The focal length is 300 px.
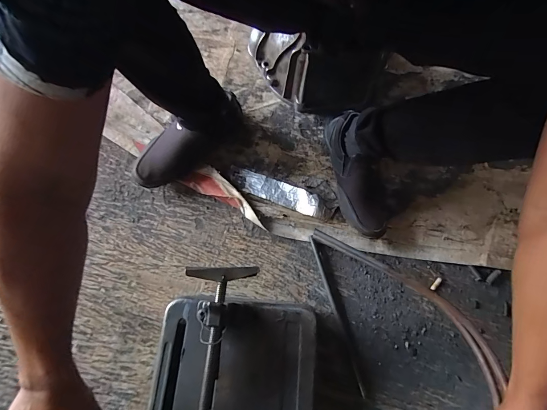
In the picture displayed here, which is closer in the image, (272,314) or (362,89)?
(272,314)

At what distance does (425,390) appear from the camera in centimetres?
53.6

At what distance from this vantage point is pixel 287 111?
0.698 metres

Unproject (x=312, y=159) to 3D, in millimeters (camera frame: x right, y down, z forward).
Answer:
(88, -104, 665)

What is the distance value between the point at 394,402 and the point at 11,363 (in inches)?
26.21

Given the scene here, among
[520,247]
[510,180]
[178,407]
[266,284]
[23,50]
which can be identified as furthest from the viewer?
[510,180]

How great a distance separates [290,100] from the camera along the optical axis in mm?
700

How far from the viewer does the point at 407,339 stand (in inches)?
22.03

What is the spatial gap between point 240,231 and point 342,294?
238mm

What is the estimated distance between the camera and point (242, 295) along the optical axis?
1.901 ft

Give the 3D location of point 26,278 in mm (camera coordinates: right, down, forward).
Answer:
(-226, 66, 283)

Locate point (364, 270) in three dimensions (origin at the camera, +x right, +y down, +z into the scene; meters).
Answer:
(0.183, 0.130, 0.595)

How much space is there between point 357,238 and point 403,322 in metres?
0.177

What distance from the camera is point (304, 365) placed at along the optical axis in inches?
19.10

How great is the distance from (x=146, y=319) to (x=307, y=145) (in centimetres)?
47.8

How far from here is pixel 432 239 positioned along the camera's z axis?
1.989 ft

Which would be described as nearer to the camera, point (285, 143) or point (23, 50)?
point (23, 50)

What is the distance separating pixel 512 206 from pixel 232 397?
675 millimetres

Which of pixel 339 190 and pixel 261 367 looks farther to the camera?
pixel 339 190

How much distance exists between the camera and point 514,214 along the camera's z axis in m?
0.625

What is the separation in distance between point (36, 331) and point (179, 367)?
0.232 m

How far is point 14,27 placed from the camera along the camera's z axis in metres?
0.192

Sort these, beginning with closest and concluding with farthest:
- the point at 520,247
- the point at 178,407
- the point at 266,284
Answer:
the point at 520,247
the point at 178,407
the point at 266,284
